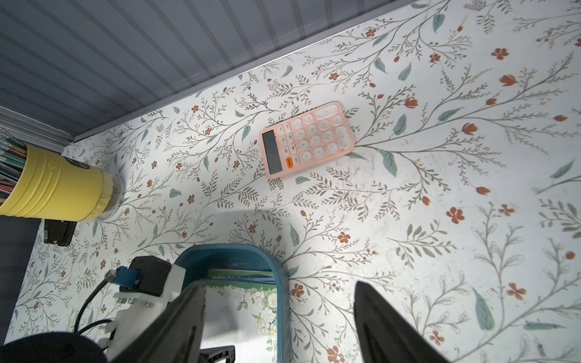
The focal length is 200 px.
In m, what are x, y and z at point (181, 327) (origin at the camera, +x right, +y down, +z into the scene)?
(-0.034, 0.048, 0.070)

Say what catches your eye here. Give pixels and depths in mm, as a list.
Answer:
- calculator (306, 140): 318 mm

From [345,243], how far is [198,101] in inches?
16.04

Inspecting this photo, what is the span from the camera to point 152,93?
526 mm

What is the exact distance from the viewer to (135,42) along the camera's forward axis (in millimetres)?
405

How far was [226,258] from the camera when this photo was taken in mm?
306

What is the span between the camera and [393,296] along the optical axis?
0.24 m

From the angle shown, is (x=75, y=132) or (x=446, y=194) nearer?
(x=446, y=194)

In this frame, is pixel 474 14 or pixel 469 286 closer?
pixel 469 286

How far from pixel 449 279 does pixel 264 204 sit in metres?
0.25

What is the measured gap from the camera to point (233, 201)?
35.0cm

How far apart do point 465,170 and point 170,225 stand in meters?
0.46

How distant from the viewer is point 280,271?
0.815ft

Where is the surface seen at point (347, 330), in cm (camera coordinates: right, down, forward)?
(7.9, 17.0, 24.3)

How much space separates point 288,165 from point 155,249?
0.29m

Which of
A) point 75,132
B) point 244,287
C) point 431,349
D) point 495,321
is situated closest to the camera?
point 431,349

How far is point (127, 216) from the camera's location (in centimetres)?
43.2

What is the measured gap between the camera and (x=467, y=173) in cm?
24.6
